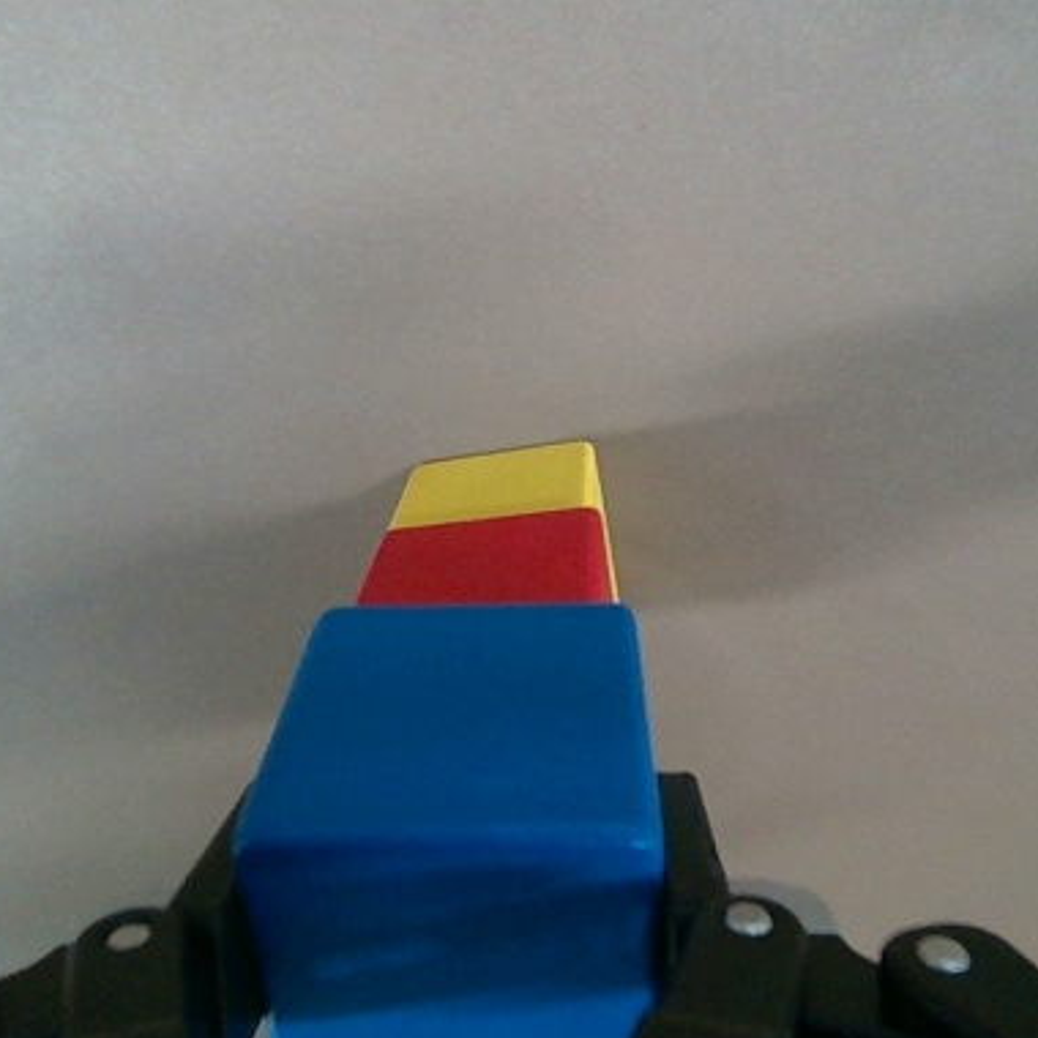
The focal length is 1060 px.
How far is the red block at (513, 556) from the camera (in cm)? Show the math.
True size ~ 5.0 cm
Edge pixels: (374, 559), (607, 555)
Size in pixels = sqrt((607 - 374)**2 + (559 - 555)**2) = 233 px
Depth = focal length * true size / size in pixels = 1060 * 5.0 / 233 = 22.7 cm
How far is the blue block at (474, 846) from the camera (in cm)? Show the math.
True size ~ 4.9 cm
Edge pixels: (236, 846), (662, 846)
Size in pixels = 662 - 236 = 426 px
Depth = focal length * true size / size in pixels = 1060 * 4.9 / 426 = 12.2 cm
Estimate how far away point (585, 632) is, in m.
0.157
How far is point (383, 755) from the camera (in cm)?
13.3
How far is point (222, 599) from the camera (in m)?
0.302
